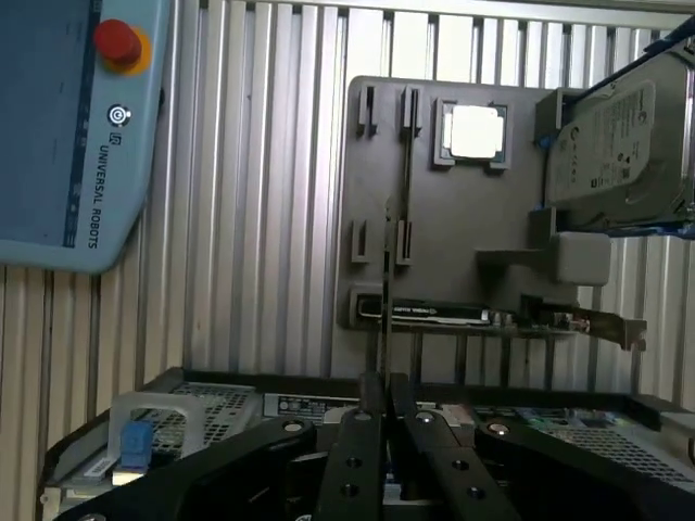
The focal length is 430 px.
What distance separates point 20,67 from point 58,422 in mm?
288

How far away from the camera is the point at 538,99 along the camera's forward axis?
36.7 centimetres

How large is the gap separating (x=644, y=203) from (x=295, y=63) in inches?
11.29

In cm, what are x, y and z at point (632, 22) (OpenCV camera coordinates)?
(25.5, -21.7, 37.7)

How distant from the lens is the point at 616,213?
0.895 ft

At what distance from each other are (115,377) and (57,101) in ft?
0.742

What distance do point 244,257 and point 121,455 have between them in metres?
0.182

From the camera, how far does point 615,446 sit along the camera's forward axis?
29.0 centimetres

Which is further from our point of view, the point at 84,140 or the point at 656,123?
the point at 84,140

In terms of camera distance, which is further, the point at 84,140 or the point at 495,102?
the point at 495,102

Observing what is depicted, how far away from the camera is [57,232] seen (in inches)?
12.96

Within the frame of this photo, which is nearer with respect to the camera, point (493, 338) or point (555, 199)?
point (555, 199)

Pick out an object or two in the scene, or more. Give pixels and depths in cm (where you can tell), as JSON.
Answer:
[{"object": "ram", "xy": [386, 284]}, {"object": "silver hard drive", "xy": [619, 152], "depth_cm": 27.2}, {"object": "processor", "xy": [475, 131], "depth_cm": 35.1}, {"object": "red stop button", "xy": [117, 43], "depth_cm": 30.3}]

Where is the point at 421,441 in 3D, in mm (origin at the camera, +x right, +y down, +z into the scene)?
(17, 40, 97)

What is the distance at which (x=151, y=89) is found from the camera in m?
0.325

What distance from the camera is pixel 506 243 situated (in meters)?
0.367

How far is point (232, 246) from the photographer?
14.39 inches

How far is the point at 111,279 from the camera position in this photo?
362 mm
